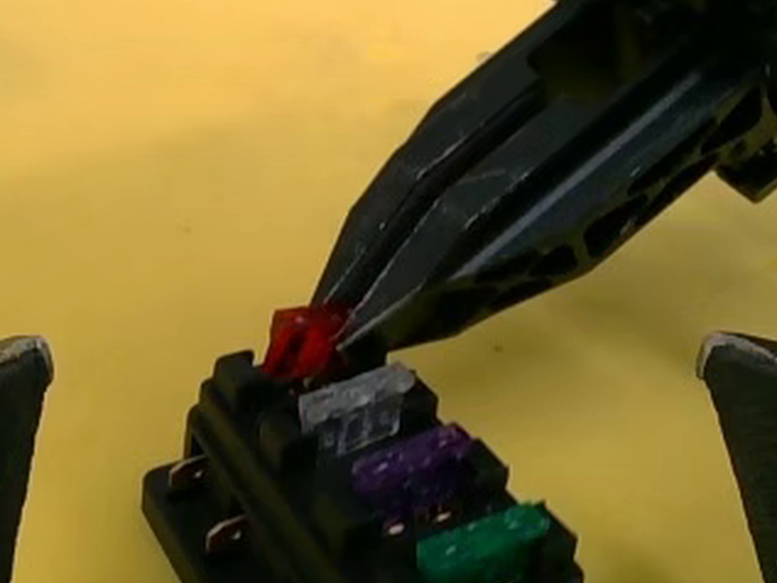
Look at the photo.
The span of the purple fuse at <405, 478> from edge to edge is one centimetre.
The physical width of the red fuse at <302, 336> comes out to one centimetre.
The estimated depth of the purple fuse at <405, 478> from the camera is fourteen centimetres.
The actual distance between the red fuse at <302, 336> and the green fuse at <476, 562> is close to five centimetres.
